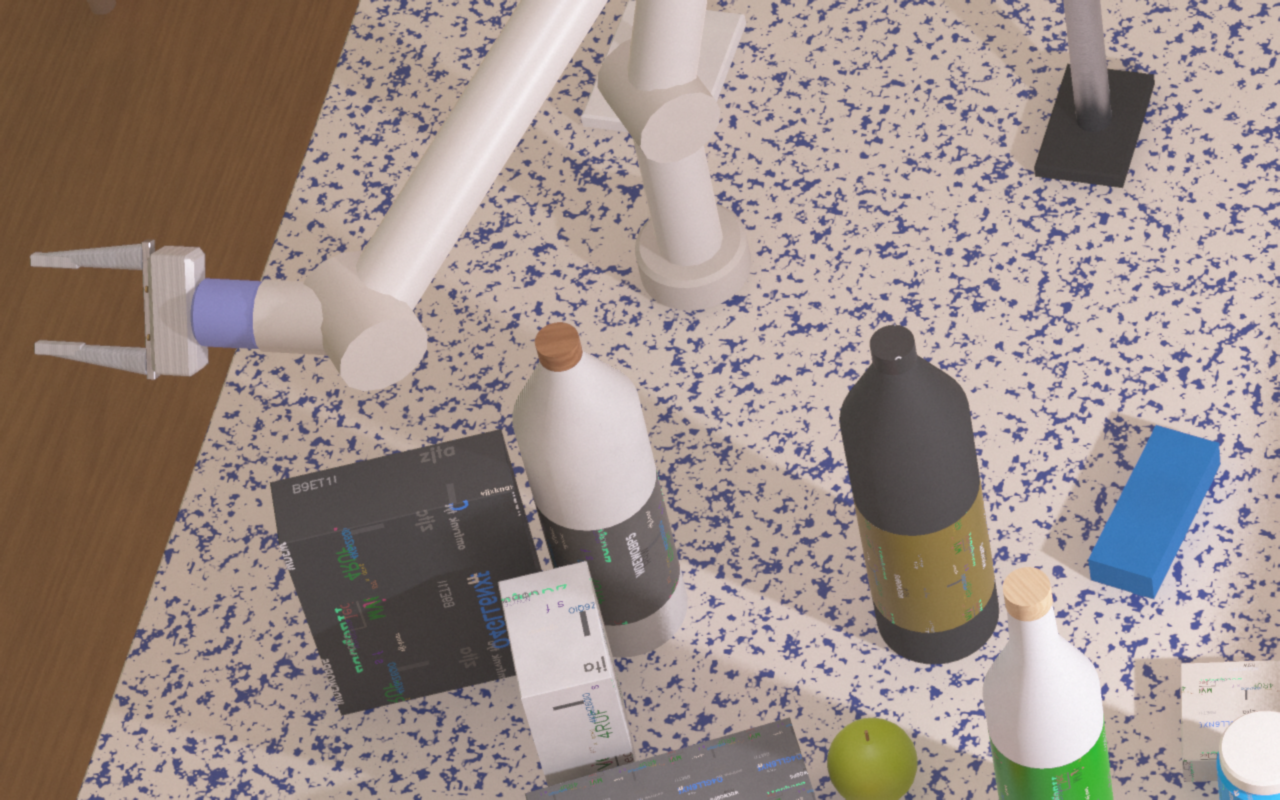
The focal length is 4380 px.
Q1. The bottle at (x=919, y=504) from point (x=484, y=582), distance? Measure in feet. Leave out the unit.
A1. 1.0

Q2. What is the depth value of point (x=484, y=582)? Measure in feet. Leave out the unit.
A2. 10.0

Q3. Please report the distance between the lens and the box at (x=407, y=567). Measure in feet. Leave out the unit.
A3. 9.9

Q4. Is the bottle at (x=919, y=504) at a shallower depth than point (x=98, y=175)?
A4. Yep

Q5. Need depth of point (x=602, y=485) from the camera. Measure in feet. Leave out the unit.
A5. 9.8

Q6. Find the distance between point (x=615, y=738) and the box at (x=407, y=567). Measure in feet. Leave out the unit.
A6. 0.6

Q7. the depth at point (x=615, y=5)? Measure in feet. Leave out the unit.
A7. 11.6

